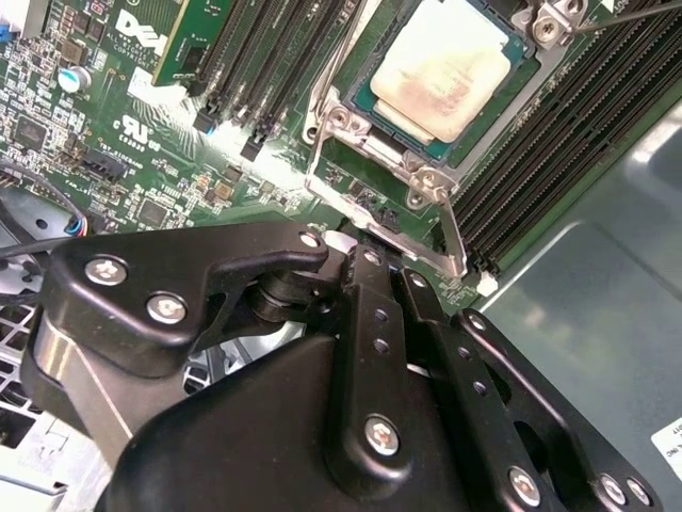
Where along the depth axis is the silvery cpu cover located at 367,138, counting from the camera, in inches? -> about 7.0 inches
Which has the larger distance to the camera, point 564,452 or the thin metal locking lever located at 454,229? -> the thin metal locking lever located at 454,229
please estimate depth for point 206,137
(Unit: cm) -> about 18.1 centimeters
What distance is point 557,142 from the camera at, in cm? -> about 18.0 centimeters
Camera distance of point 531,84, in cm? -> about 16.8 centimeters
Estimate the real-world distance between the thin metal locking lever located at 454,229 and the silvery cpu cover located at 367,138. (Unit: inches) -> about 2.2 inches
